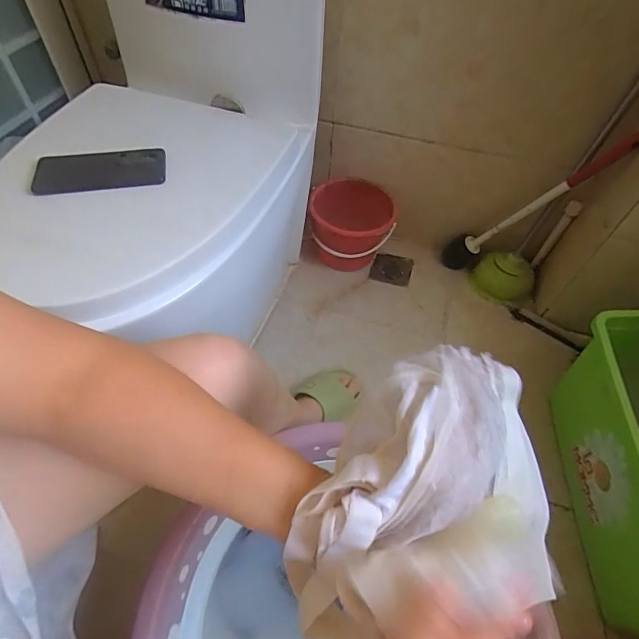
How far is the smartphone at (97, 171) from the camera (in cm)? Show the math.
Edge pixels: (32, 177), (166, 166)
Real size parallel to the image plane ≈ 18.1 cm
Size in pixels = √((166 - 32)² + (177 - 166)²) = 134 px
Focal length ≈ 400 px
Depth = focal length × real size / size in pixels = 400 × 18.1 / 134 = 54.0 cm
